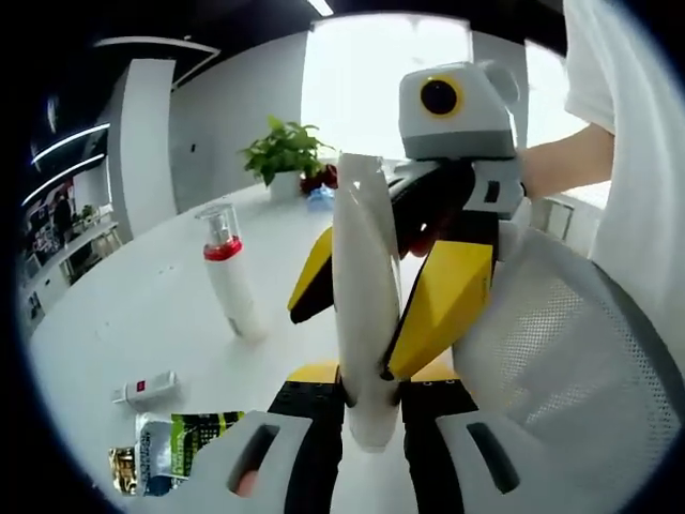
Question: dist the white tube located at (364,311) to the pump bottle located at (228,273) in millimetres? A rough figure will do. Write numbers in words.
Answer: one hundred eighty-one millimetres

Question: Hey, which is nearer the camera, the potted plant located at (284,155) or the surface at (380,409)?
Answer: the surface at (380,409)

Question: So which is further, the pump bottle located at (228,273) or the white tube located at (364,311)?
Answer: the pump bottle

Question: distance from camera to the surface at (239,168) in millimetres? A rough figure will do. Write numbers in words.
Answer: two thousand two hundred thirty-six millimetres

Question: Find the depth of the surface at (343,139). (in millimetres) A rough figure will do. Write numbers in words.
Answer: two thousand twenty-eight millimetres

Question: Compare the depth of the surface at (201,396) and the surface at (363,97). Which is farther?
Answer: the surface at (363,97)

